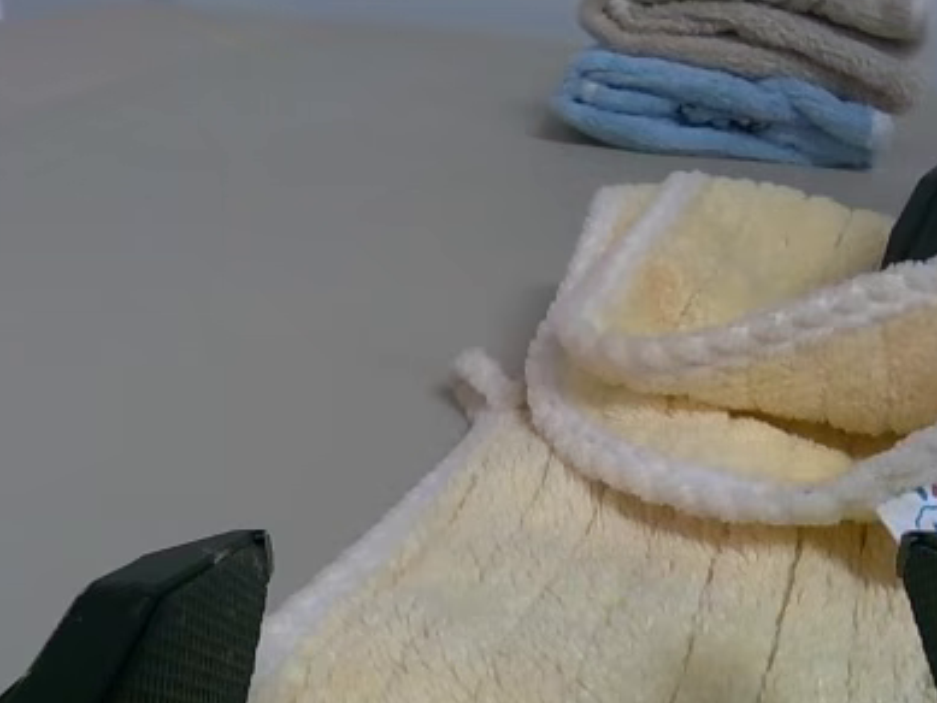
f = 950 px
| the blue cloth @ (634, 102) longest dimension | 143 millimetres |
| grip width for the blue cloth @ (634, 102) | 34 millimetres |
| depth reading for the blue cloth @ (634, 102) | 420 millimetres |
